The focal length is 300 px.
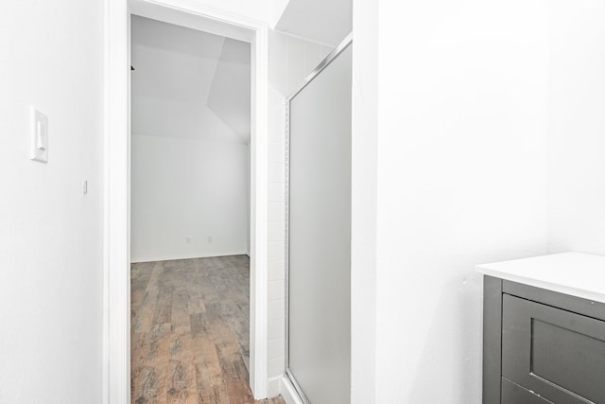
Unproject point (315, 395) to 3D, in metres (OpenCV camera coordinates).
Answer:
(0.06, 0.94, 1.45)

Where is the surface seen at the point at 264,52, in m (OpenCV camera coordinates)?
(-0.21, -0.84, 1.67)

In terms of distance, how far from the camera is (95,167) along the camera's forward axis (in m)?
1.20

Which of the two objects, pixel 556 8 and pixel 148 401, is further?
pixel 148 401

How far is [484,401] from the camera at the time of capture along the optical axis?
84cm

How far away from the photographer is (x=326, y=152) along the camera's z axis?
51.9 inches

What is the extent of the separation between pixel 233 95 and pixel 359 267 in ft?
12.3

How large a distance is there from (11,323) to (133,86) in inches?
158

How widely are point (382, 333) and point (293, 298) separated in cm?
94

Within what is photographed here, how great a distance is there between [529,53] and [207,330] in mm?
2701

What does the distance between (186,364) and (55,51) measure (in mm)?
1937

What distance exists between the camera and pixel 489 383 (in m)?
0.83

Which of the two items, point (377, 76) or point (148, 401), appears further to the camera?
point (148, 401)

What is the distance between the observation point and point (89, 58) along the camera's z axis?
3.59 ft

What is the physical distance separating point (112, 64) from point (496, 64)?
155 cm

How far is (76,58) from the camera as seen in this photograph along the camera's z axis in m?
0.93

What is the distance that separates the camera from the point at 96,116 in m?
1.23

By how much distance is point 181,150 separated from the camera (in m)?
5.34

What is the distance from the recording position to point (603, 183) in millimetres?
892

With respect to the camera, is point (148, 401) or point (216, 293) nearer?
point (148, 401)

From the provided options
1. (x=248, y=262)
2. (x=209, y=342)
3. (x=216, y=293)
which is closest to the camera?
(x=209, y=342)

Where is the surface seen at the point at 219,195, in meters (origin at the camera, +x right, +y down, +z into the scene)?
(-1.58, -0.13, 5.68)

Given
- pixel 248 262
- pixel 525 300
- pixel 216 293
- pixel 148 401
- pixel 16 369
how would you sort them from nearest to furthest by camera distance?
pixel 16 369, pixel 525 300, pixel 148 401, pixel 216 293, pixel 248 262
